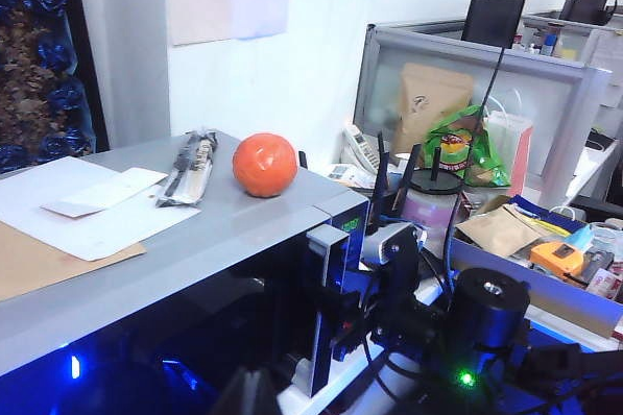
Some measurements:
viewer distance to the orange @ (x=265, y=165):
52.7 cm
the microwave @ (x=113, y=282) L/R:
left
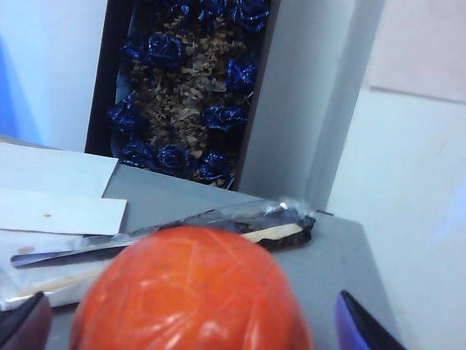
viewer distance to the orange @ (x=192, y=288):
10.0 cm
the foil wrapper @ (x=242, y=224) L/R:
right
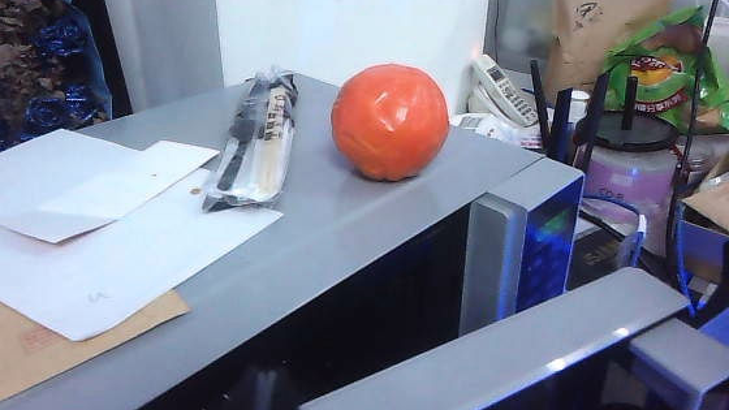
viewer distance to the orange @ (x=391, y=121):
35.1 cm
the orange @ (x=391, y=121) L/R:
right
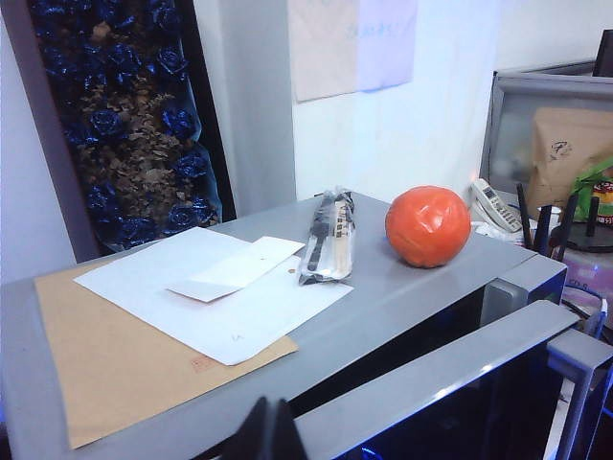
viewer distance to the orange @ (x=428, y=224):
37.2 cm
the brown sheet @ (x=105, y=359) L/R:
left
